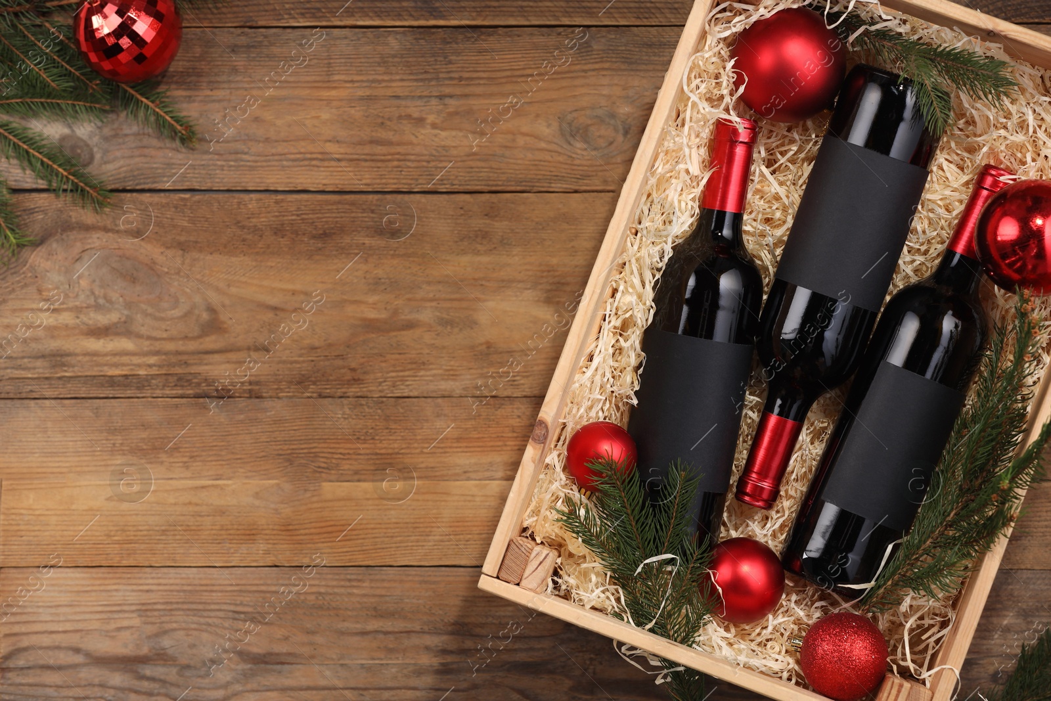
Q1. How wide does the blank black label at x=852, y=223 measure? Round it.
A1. 0.07 meters

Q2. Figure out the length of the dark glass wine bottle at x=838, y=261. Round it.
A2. 0.30 meters

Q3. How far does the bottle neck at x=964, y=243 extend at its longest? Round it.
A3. 0.09 meters

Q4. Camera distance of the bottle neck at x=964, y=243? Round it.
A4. 0.54 meters

